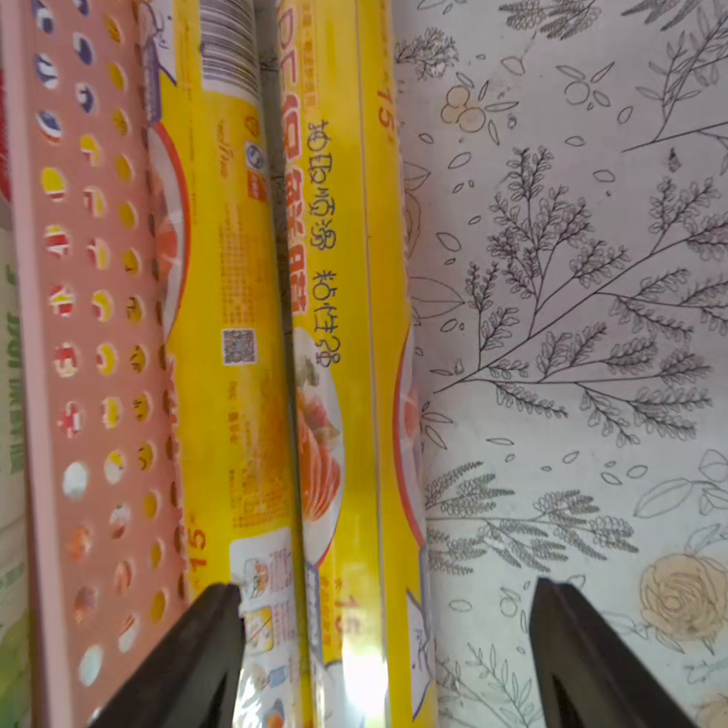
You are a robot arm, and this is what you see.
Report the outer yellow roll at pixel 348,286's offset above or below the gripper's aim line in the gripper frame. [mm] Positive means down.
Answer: -33
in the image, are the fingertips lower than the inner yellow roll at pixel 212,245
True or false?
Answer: True
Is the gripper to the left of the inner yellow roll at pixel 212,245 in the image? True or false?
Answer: False
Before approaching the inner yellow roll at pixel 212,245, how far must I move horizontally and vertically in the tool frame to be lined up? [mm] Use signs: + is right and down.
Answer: -57, -41
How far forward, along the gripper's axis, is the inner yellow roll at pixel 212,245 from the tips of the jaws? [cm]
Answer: 9.4
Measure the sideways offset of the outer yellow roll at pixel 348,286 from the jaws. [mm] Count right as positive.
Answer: -12
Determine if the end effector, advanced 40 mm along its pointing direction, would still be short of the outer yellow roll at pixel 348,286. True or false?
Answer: True
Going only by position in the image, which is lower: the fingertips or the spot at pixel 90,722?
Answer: The spot at pixel 90,722
